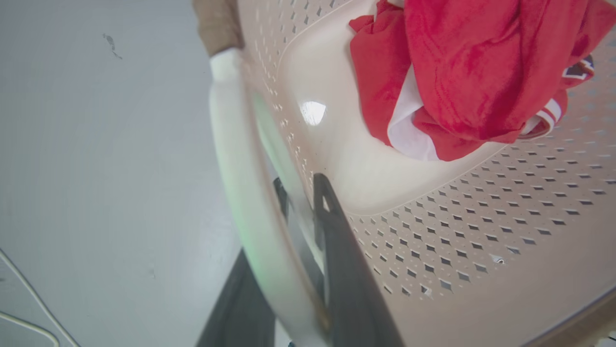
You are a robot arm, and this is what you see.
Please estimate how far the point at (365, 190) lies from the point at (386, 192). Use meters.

roughly 0.027 meters

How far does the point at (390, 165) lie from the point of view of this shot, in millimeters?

Looks like 271 millimeters.

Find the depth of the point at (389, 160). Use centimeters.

It's roughly 26.9 centimeters from the lens.

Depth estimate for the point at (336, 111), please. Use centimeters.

Roughly 24.5 centimeters from the viewpoint.

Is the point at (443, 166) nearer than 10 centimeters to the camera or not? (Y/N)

N

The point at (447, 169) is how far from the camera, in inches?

Somewhere near 10.7 inches.

